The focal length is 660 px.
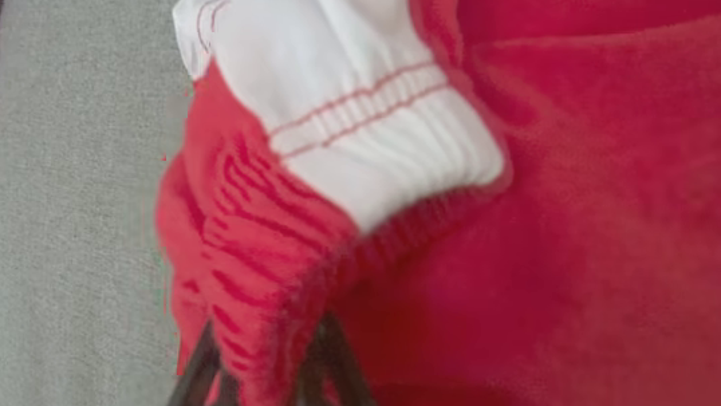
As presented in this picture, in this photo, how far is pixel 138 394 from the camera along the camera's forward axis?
0.828 feet

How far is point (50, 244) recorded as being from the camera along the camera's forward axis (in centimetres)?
29.8

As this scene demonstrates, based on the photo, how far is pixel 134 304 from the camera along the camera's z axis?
25.3cm

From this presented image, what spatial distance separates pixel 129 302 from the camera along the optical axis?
0.255 meters

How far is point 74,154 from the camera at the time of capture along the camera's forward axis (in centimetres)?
28.5

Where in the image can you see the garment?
(617, 219)

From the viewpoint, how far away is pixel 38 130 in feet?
1.014

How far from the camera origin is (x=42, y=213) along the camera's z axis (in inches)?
11.97
